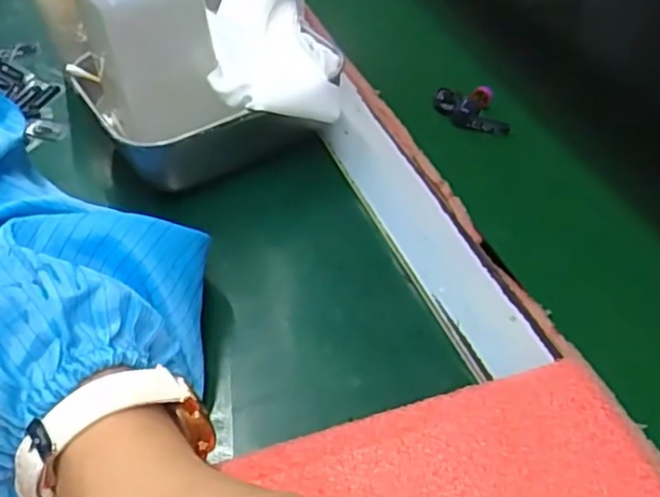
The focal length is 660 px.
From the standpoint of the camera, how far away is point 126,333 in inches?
9.13

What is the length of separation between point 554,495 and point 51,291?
0.186 meters

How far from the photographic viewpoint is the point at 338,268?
32.0 cm

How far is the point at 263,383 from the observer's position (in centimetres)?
27.9

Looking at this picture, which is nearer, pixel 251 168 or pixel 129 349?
pixel 129 349

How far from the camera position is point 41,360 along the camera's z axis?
8.41 inches

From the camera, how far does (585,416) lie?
25.2cm

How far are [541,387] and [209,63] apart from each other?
0.729 feet

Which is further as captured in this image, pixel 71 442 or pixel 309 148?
pixel 309 148

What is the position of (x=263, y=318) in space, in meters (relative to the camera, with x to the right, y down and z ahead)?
(-0.030, 0.032, 0.300)

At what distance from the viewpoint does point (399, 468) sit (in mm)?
241

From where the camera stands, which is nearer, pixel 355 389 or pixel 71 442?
pixel 71 442

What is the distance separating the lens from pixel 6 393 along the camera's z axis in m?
0.209

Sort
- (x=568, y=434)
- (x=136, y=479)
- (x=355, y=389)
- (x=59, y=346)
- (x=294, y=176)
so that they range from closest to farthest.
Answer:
(x=136, y=479) → (x=59, y=346) → (x=568, y=434) → (x=355, y=389) → (x=294, y=176)

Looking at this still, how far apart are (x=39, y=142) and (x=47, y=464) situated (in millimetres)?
249

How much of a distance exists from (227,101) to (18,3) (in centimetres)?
27.6

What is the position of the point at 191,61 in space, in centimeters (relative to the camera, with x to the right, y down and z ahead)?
(-7.1, -9.6, 33.7)

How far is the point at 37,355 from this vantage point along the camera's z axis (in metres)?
0.214

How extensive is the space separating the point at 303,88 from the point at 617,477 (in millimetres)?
226

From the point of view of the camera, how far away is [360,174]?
0.368 metres

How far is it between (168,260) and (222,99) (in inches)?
4.40

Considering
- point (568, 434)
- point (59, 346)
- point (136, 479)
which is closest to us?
point (136, 479)

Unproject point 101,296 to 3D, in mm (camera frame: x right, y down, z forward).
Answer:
(-79, 17, 227)
